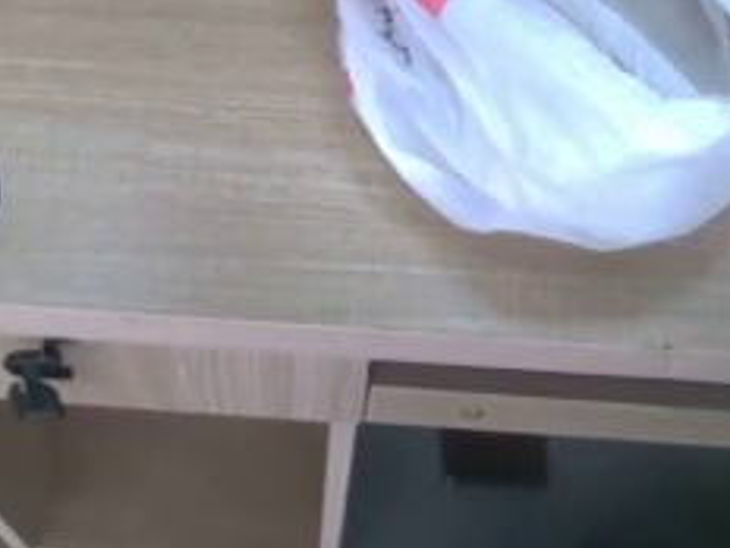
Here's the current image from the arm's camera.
1. Depth reading at the spot at (640, 291)? (in centimeters) Don't use digits.
Forty-five centimetres.
2. the depth at the spot at (253, 118)? (in centimeters) Don't use digits.
Forty-seven centimetres.
3. Need depth of the spot at (294, 398) from the camera. (in centimeters) Don't use digits.
Fifty-four centimetres.
4. If I'm looking through this camera, how far away is the spot at (64, 143)? (in centimeters) Don't use digits.
Forty-six centimetres.
5. please estimate depth for the spot at (95, 464)
(in centimeters) Don't use digits.
Ninety-nine centimetres.
